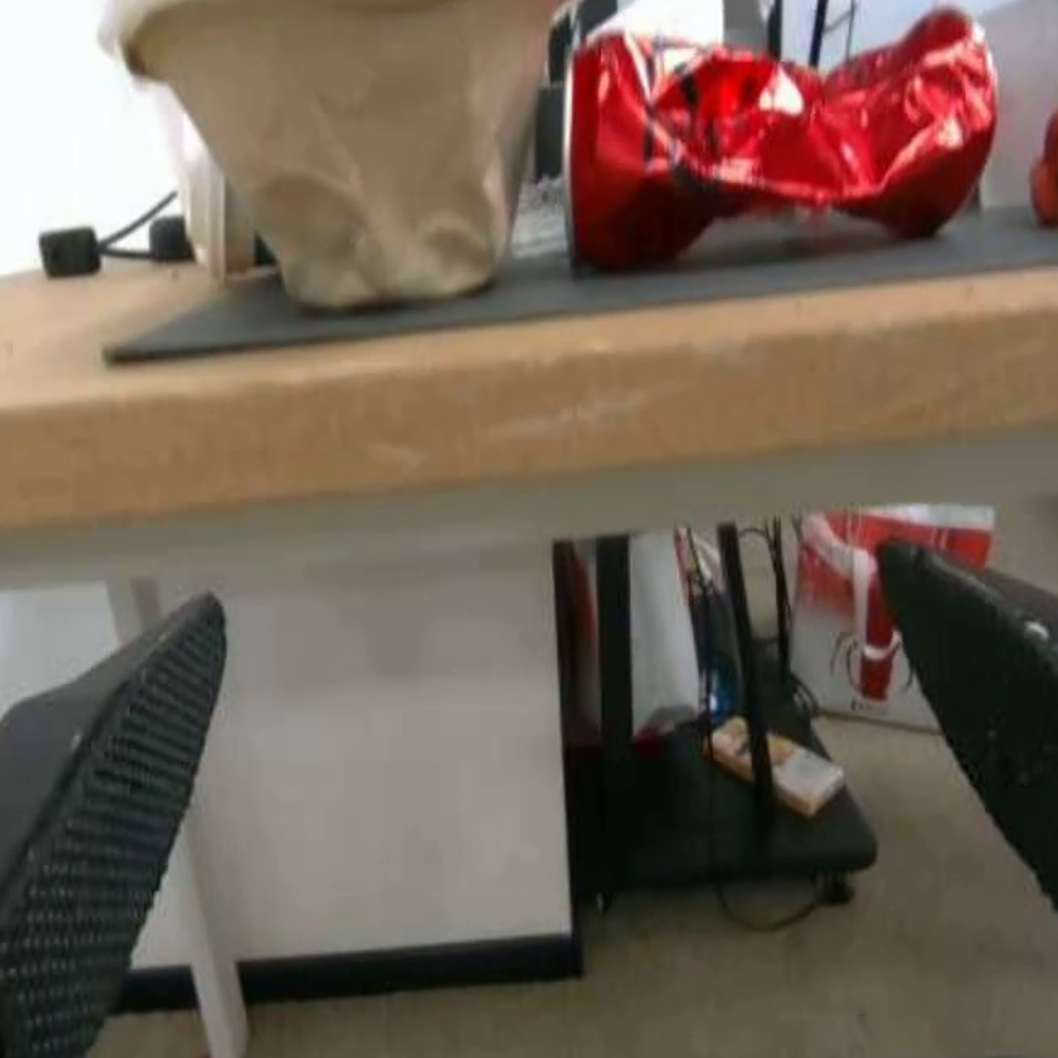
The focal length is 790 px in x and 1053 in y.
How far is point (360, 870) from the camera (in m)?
0.98
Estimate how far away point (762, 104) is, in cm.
25.6
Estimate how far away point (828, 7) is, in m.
1.51
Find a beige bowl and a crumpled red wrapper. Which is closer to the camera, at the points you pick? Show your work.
Beige bowl: pixel (350, 112), depth ≈ 18.6 cm
Crumpled red wrapper: pixel (772, 136), depth ≈ 22.9 cm
Compare the depths: 18.6 < 22.9
Closer: beige bowl
